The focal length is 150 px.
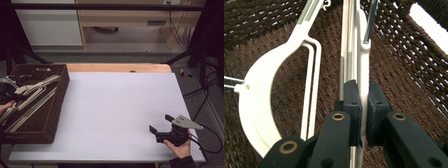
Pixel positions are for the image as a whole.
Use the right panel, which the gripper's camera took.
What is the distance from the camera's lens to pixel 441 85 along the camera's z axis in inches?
7.48

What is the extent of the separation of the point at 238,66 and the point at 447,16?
0.961ft

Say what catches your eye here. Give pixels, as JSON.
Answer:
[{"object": "handle cut-out", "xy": [437, 30]}]

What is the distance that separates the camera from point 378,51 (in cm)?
25.3

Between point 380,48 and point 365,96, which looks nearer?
point 365,96

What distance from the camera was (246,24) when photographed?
9.79 inches

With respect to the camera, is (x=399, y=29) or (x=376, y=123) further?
(x=399, y=29)

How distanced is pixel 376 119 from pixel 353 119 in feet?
0.039

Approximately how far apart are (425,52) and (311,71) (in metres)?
0.163

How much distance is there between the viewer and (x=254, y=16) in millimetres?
245

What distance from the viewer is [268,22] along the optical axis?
0.263m

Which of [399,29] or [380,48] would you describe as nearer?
[399,29]

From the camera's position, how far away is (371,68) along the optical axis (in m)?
0.242

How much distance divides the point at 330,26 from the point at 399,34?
12.2cm

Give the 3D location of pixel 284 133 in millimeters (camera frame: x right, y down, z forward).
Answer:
(-71, 69, 215)

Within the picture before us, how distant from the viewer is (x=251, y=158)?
7.88 inches

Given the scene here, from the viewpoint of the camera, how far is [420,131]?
6.0cm

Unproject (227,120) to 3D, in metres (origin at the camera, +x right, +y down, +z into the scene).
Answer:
(-0.132, 0.045, 0.191)
